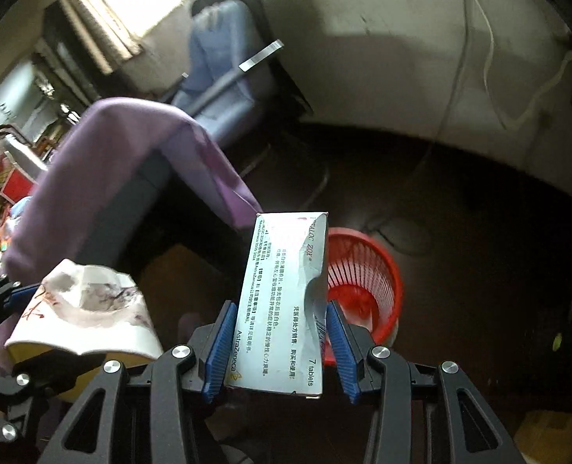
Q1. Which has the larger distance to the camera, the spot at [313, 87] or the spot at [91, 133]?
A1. spot at [313, 87]

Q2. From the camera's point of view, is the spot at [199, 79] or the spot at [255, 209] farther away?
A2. spot at [199, 79]

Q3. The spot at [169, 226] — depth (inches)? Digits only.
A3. 11.8

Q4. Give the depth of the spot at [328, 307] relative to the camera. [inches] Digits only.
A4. 4.4

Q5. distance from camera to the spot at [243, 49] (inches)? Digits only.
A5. 18.6

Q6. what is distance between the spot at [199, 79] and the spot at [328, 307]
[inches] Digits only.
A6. 38.0

